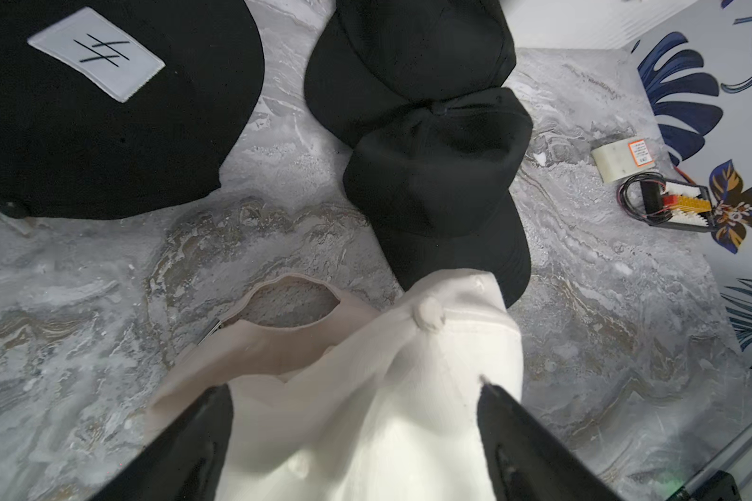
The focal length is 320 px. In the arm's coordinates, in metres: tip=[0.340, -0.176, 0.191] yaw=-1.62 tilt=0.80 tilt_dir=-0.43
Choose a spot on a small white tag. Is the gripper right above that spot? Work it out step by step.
Small white tag: pixel (85, 41)
Going straight down, the gripper lands at: (279, 350)
Gap right in the image: about -0.131 m
Gap up in the image: about 0.170 m
Image right, in the arm's axes = (cos(yaw), sin(yaw)) = (cos(-1.62), sin(-1.62)) = (-0.049, -0.999)
Image up, in the arm's axes = (-sin(yaw), cos(yaw)) = (0.999, -0.049)
Move = gap right * image right + gap up * image up = -0.131 * (-0.049, -0.999) + 0.170 * (0.999, -0.049) = (0.176, 0.123) m
Goal = tip + move = (0.340, -0.176) + (0.176, 0.123) = (0.516, -0.053) m
Length of the move = sqrt(0.176^2 + 0.123^2) = 0.215 m
Lined up (within 0.02 m)? 0.215 >= 0.02, so no
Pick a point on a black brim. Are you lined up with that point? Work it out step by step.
Black brim: pixel (491, 250)
Going straight down, the gripper lands at: (279, 350)
Gap right in the image: about 0.210 m
Gap up in the image: about 0.086 m
Image right, in the arm's axes = (cos(yaw), sin(yaw)) = (cos(-1.62), sin(-1.62)) = (-0.049, -0.999)
Image up, in the arm's axes = (-sin(yaw), cos(yaw)) = (0.999, -0.049)
Move = gap right * image right + gap up * image up = 0.210 * (-0.049, -0.999) + 0.086 * (0.999, -0.049) = (0.076, -0.214) m
Goal = tip + move = (0.340, -0.176) + (0.076, -0.214) = (0.416, -0.390) m
Length of the move = sqrt(0.076^2 + (-0.214)^2) = 0.227 m
Lined up (within 0.02 m)? 0.227 >= 0.02, so no
